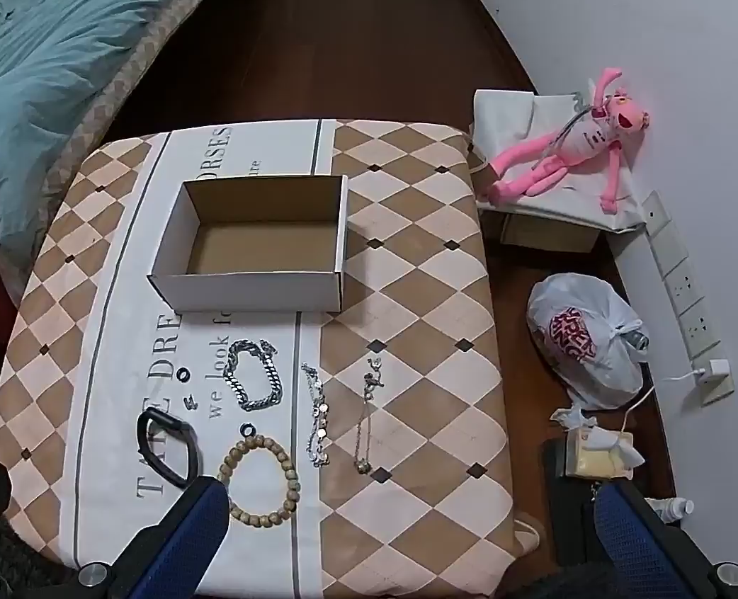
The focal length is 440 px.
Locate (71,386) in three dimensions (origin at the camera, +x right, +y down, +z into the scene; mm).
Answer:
(-320, 80, 381)

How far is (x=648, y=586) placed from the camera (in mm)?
64

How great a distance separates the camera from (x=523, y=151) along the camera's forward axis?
2.967 feet

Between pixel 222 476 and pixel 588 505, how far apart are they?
2.290 ft

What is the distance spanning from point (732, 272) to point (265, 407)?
0.73 meters

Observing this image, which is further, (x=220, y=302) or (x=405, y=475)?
(x=220, y=302)

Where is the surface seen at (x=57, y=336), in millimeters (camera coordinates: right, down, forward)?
(-361, 29, 409)

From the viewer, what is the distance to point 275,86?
1367 mm

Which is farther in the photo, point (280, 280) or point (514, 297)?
point (514, 297)

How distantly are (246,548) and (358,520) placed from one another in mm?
101

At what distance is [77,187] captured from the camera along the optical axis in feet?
1.73

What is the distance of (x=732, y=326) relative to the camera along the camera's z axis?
0.55m

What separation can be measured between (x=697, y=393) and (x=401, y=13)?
1.92m

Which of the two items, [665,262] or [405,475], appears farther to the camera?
[665,262]

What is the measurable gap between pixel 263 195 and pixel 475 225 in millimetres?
240

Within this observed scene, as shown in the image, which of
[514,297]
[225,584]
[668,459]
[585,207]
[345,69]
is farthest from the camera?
[345,69]

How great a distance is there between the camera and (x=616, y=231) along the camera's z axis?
2.759 feet

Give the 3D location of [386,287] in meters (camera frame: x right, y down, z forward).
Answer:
(0.017, -0.013, 0.445)

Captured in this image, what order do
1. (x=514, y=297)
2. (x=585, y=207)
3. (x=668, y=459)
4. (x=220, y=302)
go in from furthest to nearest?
(x=514, y=297) > (x=585, y=207) > (x=668, y=459) > (x=220, y=302)

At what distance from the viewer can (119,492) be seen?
1.091 ft

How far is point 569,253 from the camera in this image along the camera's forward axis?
1.00m

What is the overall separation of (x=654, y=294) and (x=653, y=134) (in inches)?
13.53

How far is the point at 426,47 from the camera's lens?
1538mm
